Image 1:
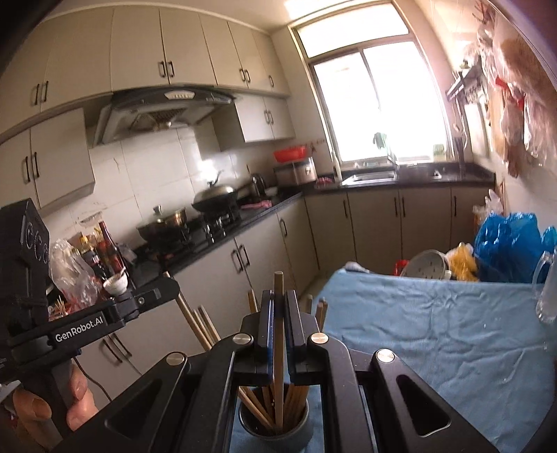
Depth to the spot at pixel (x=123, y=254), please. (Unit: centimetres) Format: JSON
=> {"value_cm": 98.4}
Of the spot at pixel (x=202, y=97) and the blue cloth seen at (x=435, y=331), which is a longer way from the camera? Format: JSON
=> {"value": "spot at pixel (x=202, y=97)"}
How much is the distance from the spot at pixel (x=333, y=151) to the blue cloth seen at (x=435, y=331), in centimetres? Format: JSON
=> {"value_cm": 187.2}
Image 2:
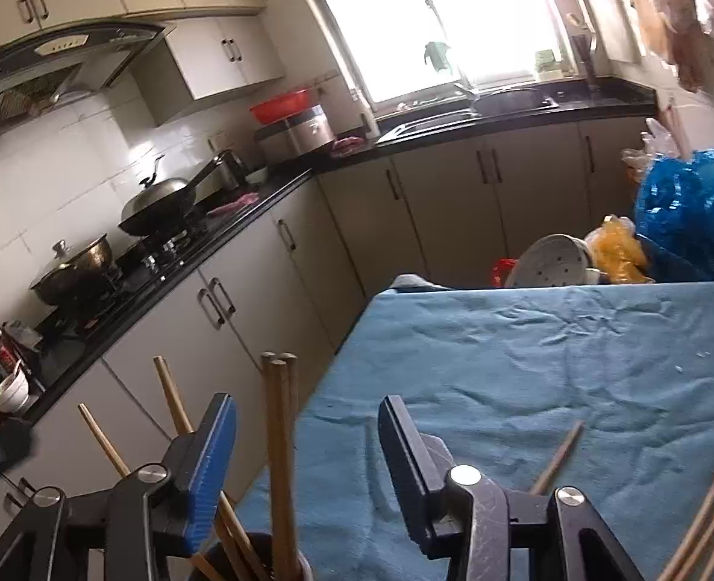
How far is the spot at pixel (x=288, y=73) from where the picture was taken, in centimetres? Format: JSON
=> {"value_cm": 181.4}
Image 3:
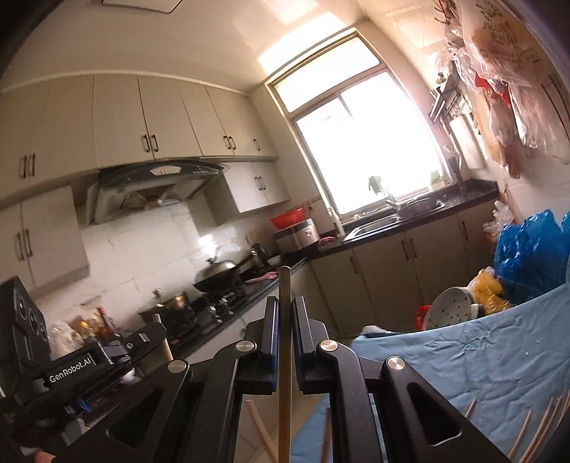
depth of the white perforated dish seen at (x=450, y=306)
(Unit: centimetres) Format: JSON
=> {"value_cm": 61.3}
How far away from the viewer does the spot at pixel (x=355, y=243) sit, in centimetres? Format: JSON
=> {"value_cm": 138.1}
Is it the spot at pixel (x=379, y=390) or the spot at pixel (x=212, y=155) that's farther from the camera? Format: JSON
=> {"value": "spot at pixel (x=212, y=155)"}
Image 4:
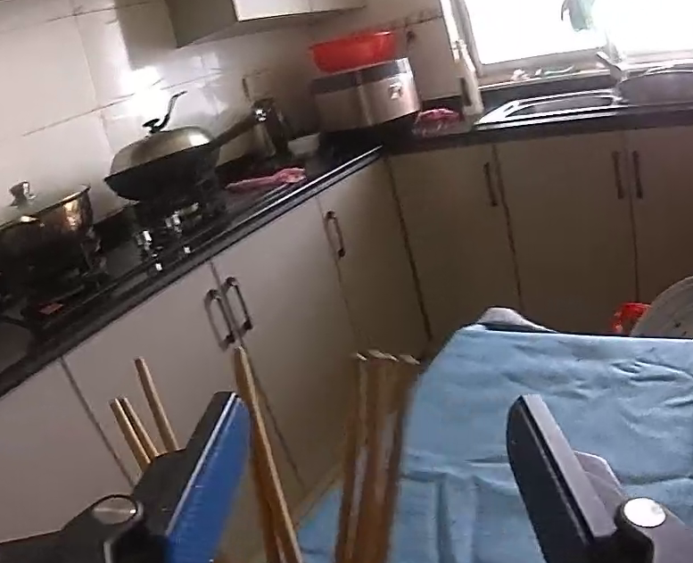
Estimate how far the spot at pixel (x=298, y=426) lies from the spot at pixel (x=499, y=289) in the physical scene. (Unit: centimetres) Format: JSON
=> {"value_cm": 76.0}
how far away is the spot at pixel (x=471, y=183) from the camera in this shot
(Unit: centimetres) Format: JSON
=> {"value_cm": 154.6}
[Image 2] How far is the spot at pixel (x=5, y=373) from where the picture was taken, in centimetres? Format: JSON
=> {"value_cm": 60.4}
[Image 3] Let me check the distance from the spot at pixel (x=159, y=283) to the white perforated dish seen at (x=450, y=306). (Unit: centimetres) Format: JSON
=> {"value_cm": 154.6}
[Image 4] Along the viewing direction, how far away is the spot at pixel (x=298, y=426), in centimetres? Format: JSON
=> {"value_cm": 135.2}
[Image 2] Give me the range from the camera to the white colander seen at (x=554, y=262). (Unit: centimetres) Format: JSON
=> {"value_cm": 75.9}
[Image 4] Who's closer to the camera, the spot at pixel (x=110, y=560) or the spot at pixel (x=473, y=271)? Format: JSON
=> {"value": "spot at pixel (x=110, y=560)"}
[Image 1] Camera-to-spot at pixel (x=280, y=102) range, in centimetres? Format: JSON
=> {"value_cm": 178.7}
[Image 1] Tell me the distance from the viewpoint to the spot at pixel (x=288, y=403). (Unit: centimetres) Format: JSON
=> {"value_cm": 19.7}
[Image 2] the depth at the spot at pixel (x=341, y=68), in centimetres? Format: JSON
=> {"value_cm": 171.3}
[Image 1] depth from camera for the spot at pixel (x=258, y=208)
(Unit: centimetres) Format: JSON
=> {"value_cm": 141.1}
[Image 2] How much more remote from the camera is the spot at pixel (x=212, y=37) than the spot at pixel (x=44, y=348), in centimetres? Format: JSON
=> {"value_cm": 51.9}
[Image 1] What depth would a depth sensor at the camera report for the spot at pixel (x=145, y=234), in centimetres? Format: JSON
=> {"value_cm": 97.1}
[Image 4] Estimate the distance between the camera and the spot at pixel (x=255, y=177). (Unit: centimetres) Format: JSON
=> {"value_cm": 153.3}
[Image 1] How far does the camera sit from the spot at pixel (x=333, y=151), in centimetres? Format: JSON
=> {"value_cm": 185.0}
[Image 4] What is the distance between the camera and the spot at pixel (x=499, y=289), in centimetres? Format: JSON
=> {"value_cm": 166.7}
